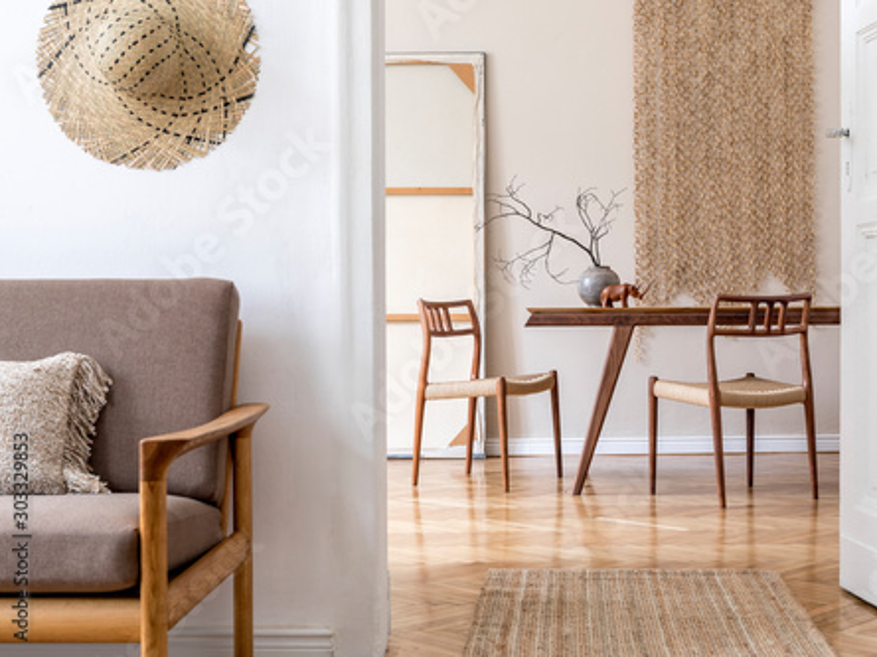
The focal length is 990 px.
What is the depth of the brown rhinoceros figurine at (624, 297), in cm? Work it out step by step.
Opposite edges: (600, 296), (642, 295)
True size ≈ 18.7 cm
Size in the image = √((642 - 600)² + (296 - 295)²) = 42 px
Depth = focal length × true size / size in the image = 990 × 18.7 / 42 = 440.8 cm
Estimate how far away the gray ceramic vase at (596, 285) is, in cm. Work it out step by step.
Opposite edges: (610, 267), (581, 300)
True size ≈ 20.4 cm
Size in the image = √((610 - 581)² + (300 - 267)²) = 44 px
Depth = focal length × true size / size in the image = 990 × 20.4 / 44 = 459.0 cm
